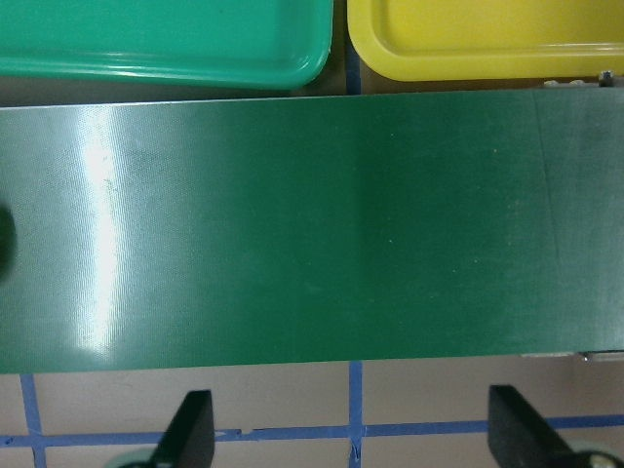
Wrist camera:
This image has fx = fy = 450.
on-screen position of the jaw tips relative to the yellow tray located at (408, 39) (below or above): Below.
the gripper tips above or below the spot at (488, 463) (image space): Above.
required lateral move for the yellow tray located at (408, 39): Right.
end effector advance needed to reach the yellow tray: 15.8 cm.
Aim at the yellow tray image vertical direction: Up.
